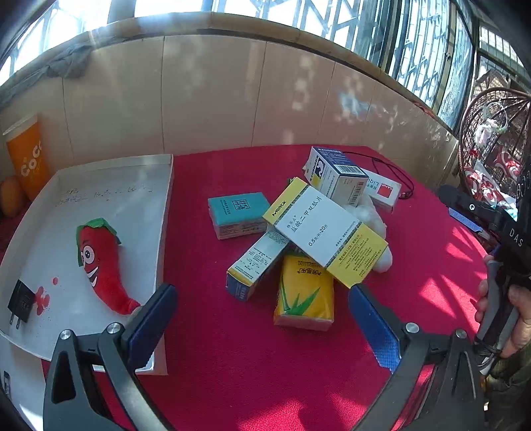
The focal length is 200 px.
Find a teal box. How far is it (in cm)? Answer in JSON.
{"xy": [236, 214], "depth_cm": 23.2}
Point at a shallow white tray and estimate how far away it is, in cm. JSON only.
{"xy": [128, 192], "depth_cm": 26.9}
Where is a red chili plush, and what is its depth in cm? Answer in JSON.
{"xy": [98, 241], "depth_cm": 15.0}
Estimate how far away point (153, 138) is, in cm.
33.0
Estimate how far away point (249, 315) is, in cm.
17.8
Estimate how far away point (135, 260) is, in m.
0.194
